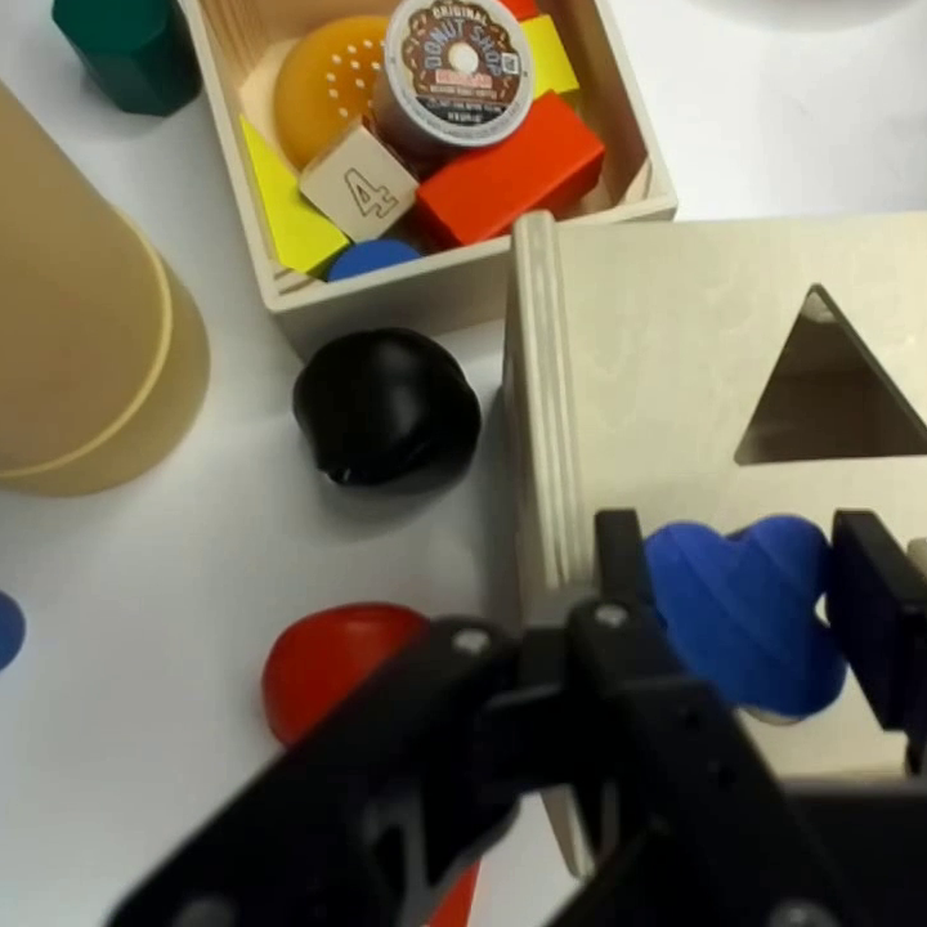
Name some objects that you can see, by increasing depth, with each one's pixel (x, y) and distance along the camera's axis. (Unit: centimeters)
- red plastic object: [318, 661], 28.4 cm
- black round object: [375, 407], 29.2 cm
- coffee pod: [457, 75], 30.2 cm
- red plastic object: [554, 160], 31.7 cm
- wooden number cube: [357, 183], 31.7 cm
- yellow wooden block: [304, 240], 31.9 cm
- yellow wooden block: [552, 68], 33.9 cm
- small wooden tray: [241, 46], 34.5 cm

